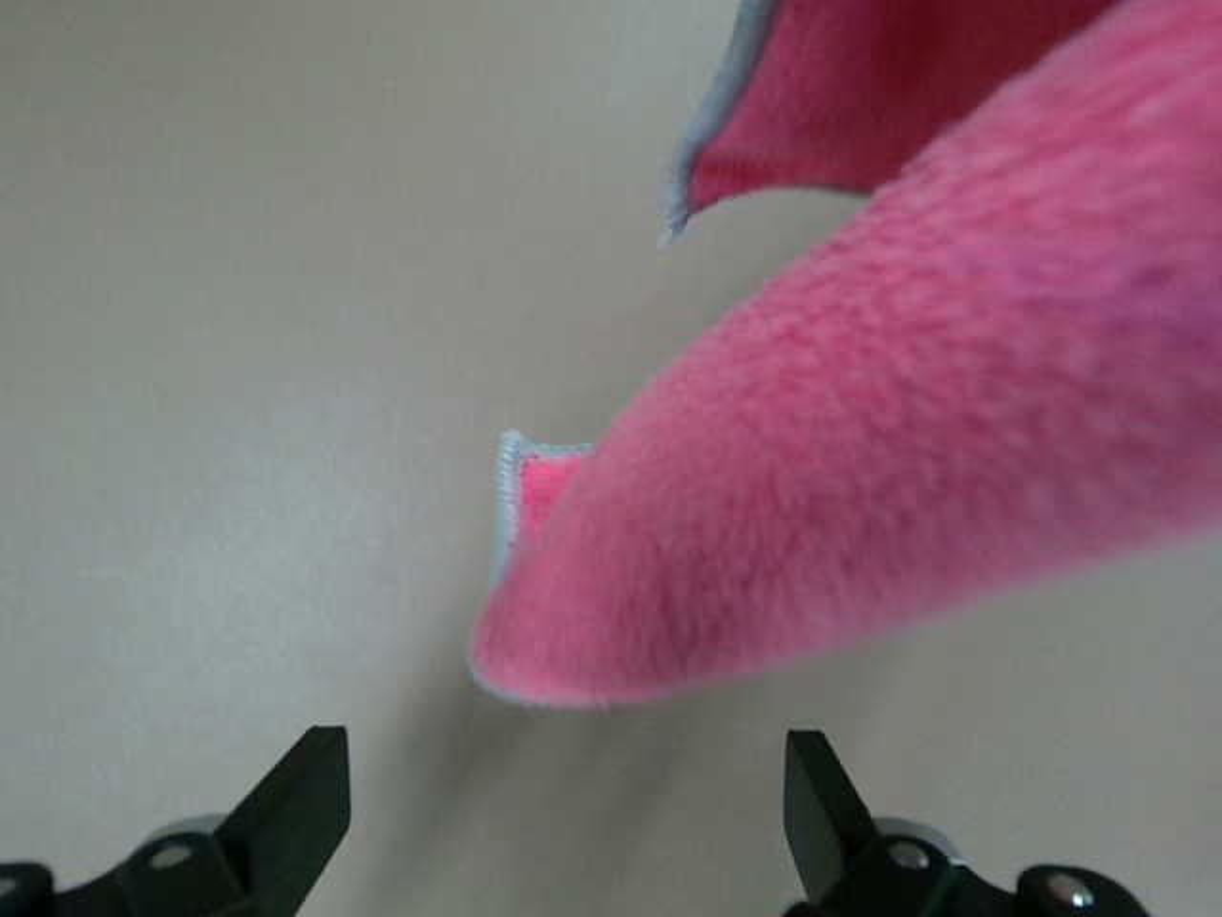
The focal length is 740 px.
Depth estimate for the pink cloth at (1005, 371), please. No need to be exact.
9 centimetres
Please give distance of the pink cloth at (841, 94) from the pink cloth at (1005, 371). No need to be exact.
9 centimetres
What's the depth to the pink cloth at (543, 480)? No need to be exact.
22 centimetres
